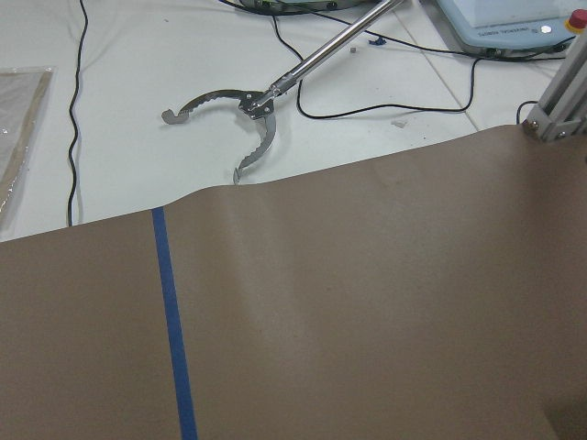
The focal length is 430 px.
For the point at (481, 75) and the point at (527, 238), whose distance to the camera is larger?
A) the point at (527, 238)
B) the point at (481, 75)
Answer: B
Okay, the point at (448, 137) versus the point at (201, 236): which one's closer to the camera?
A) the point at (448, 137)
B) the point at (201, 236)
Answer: B
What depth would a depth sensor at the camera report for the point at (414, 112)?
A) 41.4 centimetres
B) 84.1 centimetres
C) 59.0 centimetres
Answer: C
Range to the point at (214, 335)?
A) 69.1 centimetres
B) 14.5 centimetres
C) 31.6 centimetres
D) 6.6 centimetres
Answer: C
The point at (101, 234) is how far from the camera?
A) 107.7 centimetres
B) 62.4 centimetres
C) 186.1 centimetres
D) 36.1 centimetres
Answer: D
